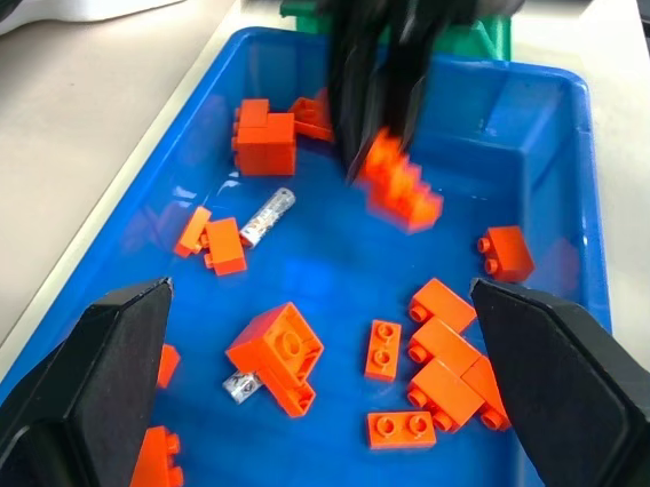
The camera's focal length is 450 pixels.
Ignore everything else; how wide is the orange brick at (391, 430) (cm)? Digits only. 1.5
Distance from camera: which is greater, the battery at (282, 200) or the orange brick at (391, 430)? battery
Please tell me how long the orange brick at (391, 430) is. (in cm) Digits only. 2.8
